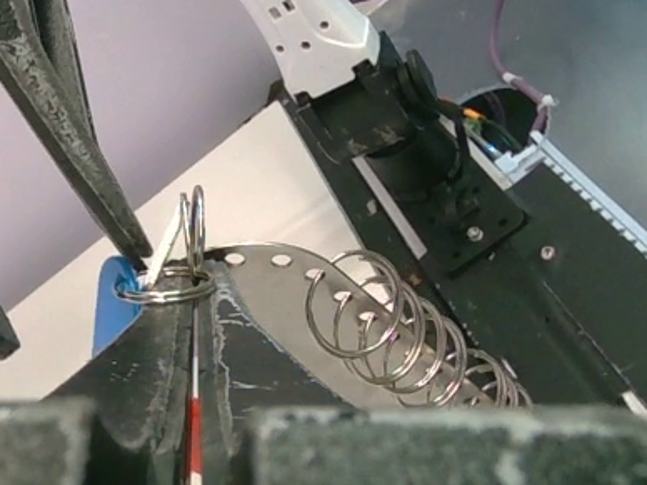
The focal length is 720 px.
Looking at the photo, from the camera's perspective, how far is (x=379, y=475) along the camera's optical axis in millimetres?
34

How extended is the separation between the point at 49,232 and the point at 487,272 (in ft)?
1.92

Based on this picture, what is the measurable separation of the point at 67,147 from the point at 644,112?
507 mm

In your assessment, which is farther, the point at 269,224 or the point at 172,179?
the point at 172,179

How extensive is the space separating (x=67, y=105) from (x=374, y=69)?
1.264 ft

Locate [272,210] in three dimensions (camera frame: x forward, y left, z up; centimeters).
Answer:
(70.4, 5.2, 3.1)

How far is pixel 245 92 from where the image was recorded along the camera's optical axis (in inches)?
33.82

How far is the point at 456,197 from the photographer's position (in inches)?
22.41

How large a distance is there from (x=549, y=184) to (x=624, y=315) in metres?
0.12

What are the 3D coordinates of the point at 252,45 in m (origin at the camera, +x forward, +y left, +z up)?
(0.825, 0.084, 0.231)

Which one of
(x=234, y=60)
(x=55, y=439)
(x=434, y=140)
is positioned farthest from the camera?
(x=234, y=60)

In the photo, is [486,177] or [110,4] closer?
[486,177]

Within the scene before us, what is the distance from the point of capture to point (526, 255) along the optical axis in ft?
1.72

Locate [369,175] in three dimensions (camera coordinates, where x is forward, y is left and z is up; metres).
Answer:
(0.652, -0.038, 0.060)

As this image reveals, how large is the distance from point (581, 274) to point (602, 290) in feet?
0.06

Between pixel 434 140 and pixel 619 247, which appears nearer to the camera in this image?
pixel 619 247

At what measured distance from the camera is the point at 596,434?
0.120ft

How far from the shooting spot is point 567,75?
0.59 meters

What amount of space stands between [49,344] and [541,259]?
53.6 centimetres

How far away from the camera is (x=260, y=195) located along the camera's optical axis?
0.73m

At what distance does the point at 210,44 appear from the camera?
804 mm

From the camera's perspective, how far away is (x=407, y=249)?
0.59 m

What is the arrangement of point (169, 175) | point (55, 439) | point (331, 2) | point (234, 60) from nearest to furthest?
point (55, 439)
point (331, 2)
point (234, 60)
point (169, 175)
